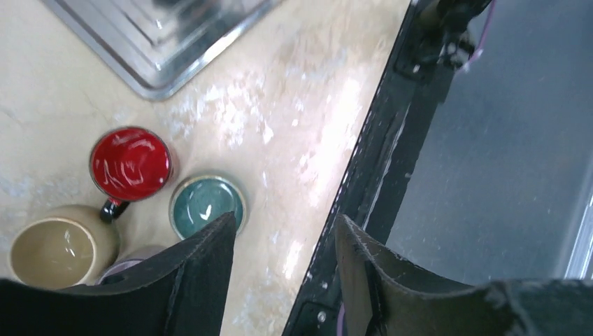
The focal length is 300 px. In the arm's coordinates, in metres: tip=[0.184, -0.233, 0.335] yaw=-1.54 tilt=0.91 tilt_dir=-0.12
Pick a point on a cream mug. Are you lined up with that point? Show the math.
Cream mug: pixel (52, 248)
Where the gripper would land if lowered straight down: (254, 197)
Error right in the image ≈ -0.245 m
Error up in the image ≈ -0.059 m
Image right, in the arm's axes = (cos(yaw), sin(yaw)) = (cos(-1.54), sin(-1.54)) = (0.031, -1.000)
Image up, in the arm's axes = (-sin(yaw), cos(yaw)) = (1.000, 0.031)
Move = error right × image right + error up × image up = -0.245 × (0.031, -1.000) + (-0.059) × (1.000, 0.031) = (-0.067, 0.243) m
Goal = tip + move = (0.184, -0.233) + (-0.067, 0.243) = (0.117, 0.010) m
Distance to move = √((-0.067)² + 0.243²) = 0.252 m
Lined up (within 0.02 m)? 0.252 ≥ 0.02, so no
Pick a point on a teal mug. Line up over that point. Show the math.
Teal mug: pixel (208, 203)
Where the gripper would land if lowered straight down: (254, 197)
Error right in the image ≈ -0.068 m
Error up in the image ≈ -0.009 m
Image right, in the arm's axes = (cos(yaw), sin(yaw)) = (cos(-1.54), sin(-1.54)) = (0.031, -1.000)
Image up, in the arm's axes = (-sin(yaw), cos(yaw)) = (1.000, 0.031)
Move = error right × image right + error up × image up = -0.068 × (0.031, -1.000) + (-0.009) × (1.000, 0.031) = (-0.011, 0.068) m
Goal = tip + move = (0.184, -0.233) + (-0.011, 0.068) = (0.173, -0.165) m
Distance to move = √((-0.011)² + 0.068²) = 0.069 m
Already lined up (within 0.02 m)? 0.069 ≥ 0.02, so no
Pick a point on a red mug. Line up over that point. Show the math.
Red mug: pixel (131, 163)
Where the gripper would land if lowered straight down: (254, 197)
Error right in the image ≈ -0.171 m
Error up in the image ≈ 0.047 m
Image right, in the arm's axes = (cos(yaw), sin(yaw)) = (cos(-1.54), sin(-1.54)) = (0.031, -1.000)
Image up, in the arm's axes = (-sin(yaw), cos(yaw)) = (1.000, 0.031)
Move = error right × image right + error up × image up = -0.171 × (0.031, -1.000) + 0.047 × (1.000, 0.031) = (0.042, 0.172) m
Goal = tip + move = (0.184, -0.233) + (0.042, 0.172) = (0.226, -0.061) m
Distance to move = √(0.042² + 0.172²) = 0.177 m
Already lined up (within 0.02 m)? 0.177 ≥ 0.02, so no
